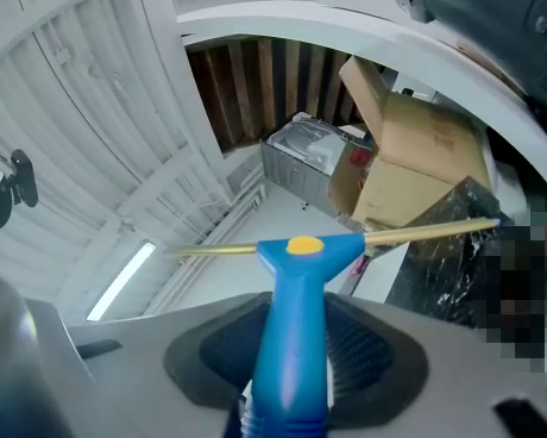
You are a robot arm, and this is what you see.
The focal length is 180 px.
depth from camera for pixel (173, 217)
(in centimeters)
approx. 224.0 centimeters

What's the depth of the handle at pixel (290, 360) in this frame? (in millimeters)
approx. 73 millimeters

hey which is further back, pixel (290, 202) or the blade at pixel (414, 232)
pixel (290, 202)

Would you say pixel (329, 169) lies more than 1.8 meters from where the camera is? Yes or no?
no

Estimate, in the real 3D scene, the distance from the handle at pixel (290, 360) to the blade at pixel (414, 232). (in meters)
approx. 0.127 meters

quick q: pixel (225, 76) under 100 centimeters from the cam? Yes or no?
no

